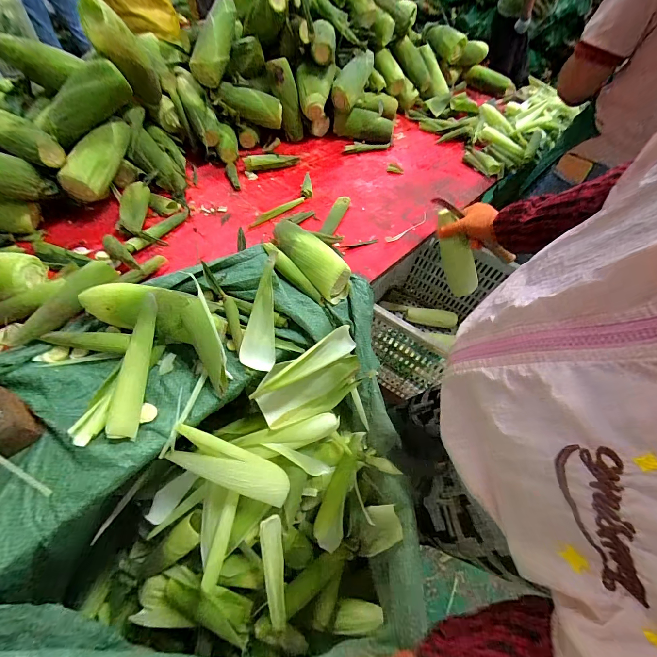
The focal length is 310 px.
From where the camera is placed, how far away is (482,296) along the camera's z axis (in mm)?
1019

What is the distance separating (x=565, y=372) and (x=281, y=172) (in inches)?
31.08

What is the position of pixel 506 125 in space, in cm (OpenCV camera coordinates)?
(56.3, -64.3, 98.1)

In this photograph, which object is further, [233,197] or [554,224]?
[233,197]

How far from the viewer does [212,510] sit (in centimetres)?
46.7

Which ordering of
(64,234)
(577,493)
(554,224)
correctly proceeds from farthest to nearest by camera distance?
(64,234) → (554,224) → (577,493)

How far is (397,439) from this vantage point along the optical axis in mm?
583

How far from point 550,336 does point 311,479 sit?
1.404 feet

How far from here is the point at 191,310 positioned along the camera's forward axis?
429mm

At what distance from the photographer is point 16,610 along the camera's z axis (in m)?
0.320

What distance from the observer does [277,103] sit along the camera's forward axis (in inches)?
33.22

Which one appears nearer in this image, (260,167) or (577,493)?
(577,493)

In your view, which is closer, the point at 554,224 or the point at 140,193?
the point at 554,224

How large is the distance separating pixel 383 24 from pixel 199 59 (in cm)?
56.8

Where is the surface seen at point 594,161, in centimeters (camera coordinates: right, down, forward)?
(61.0, -38.3, 71.0)

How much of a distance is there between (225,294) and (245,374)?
14.4cm

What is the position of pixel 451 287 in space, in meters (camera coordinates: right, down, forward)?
(0.424, -0.143, 1.067)

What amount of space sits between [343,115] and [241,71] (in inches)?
11.21

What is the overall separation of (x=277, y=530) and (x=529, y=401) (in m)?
0.411

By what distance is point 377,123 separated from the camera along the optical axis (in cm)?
90.8

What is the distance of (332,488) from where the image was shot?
0.563m

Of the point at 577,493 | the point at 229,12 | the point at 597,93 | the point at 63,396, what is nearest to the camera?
the point at 577,493

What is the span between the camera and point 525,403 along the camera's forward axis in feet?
0.707
